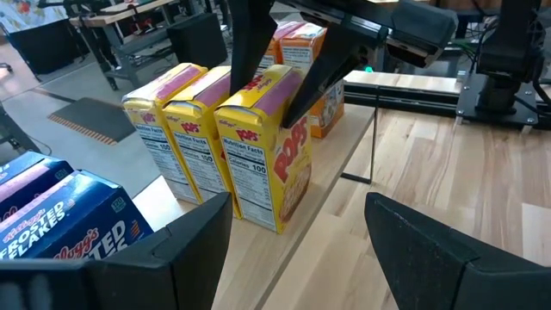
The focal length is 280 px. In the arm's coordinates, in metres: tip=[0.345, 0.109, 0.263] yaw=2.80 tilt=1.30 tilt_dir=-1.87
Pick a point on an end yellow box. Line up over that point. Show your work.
End yellow box: at (268, 147)
Where the gripper would land: below the image
Gap right in the image ≈ -0.021 m
Gap up in the image ≈ 0.082 m
Image right, in the arm's axes = (cos(yaw), sin(yaw)) = (cos(2.80), sin(2.80)) = (-0.942, 0.335)
Image up, in the arm's axes = (-sin(yaw), cos(yaw)) = (-0.335, -0.942)
Move = gap right × image right + gap up × image up = -0.021 × (-0.942, 0.335) + 0.082 × (-0.335, -0.942) = (-0.008, -0.084) m
Target = tip + move = (0.345, 0.109) + (-0.008, -0.084) = (0.337, 0.025) m
Distance to move = √((-0.008)² + (-0.084)²) = 0.084 m
Lined up to begin with (within 0.02 m)? 0.084 ≥ 0.02, so no
